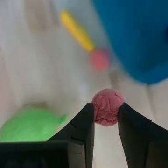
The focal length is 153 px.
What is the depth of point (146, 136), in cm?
6.2
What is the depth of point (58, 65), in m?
0.21
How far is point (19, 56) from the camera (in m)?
0.21
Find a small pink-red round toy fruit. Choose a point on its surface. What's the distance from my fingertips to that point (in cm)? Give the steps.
Where the fingertips would meet: pixel (110, 109), depth ≈ 10.9 cm
Small pink-red round toy fruit: pixel (107, 107), depth ≈ 10.1 cm
Forward = object depth - fingertip depth = 10.1 - 10.9 = -0.8 cm
Right of the fingertips ≈ -0.2 cm
Down from the fingertips ≈ -0.3 cm
Distance = √(forward² + right² + down²) = √((-0.8)² + (-0.2)² + (-0.3)²) = 0.9 cm
